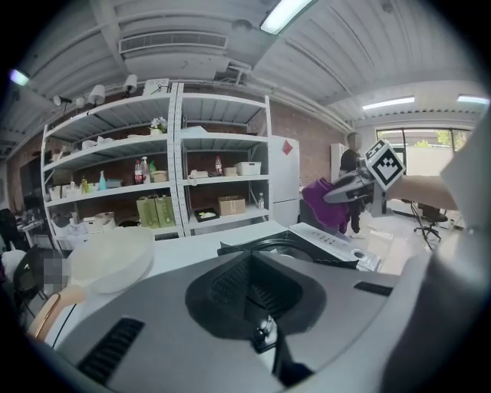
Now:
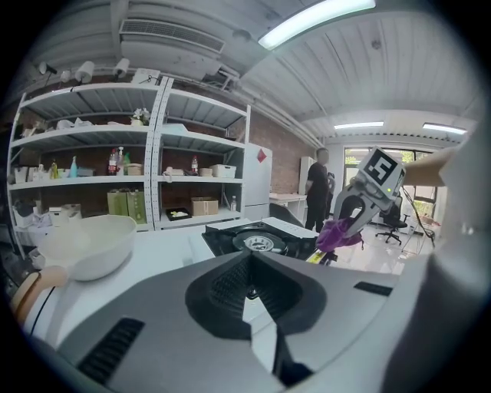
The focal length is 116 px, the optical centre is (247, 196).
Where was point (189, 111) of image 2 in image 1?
[206, 112]
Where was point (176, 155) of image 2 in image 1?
[201, 157]
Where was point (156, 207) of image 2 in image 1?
[184, 210]
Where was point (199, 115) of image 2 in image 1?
[216, 114]
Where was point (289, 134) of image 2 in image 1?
[315, 121]
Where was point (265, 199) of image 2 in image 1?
[294, 193]
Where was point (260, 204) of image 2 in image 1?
[290, 200]
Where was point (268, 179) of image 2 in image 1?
[297, 171]
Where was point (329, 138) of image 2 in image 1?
[359, 121]
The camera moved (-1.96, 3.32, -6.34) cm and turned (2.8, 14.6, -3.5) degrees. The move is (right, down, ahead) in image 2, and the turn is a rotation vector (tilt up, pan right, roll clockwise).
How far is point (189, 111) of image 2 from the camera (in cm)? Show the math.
In image 1: (206, 112)
Lens distortion: too large to triangulate
Estimated depth ~ 118.4 cm
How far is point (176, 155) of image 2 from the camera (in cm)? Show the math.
In image 1: (201, 157)
Lens distortion: too large to triangulate
Estimated depth ~ 143.0 cm
